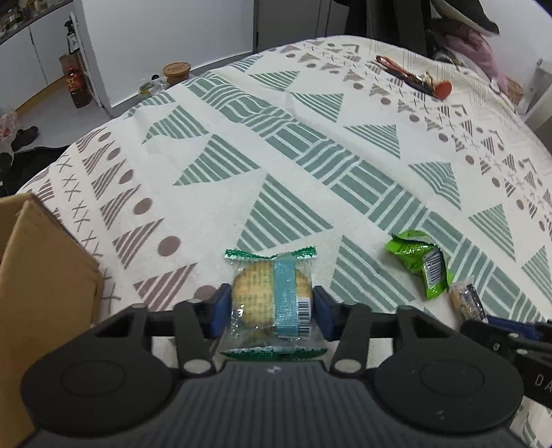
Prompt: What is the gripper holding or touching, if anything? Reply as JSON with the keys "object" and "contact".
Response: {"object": "clear packet with a round orange-brown item inside", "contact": "unclear; it is right by the jaws, but a firm grip can't be seen"}

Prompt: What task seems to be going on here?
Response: The gripper seems to be picking up or putting down a small packet.

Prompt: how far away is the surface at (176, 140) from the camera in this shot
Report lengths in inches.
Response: 9.7 inches

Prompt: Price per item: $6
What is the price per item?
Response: The price is $6 per item.

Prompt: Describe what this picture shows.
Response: A black gripper is over a light patterned cloth with a few small items on it, and there is a cardboard box at the left edge.

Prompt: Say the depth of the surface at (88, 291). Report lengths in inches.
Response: 5.2 inches

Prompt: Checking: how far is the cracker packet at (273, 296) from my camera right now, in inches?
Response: 5.2 inches

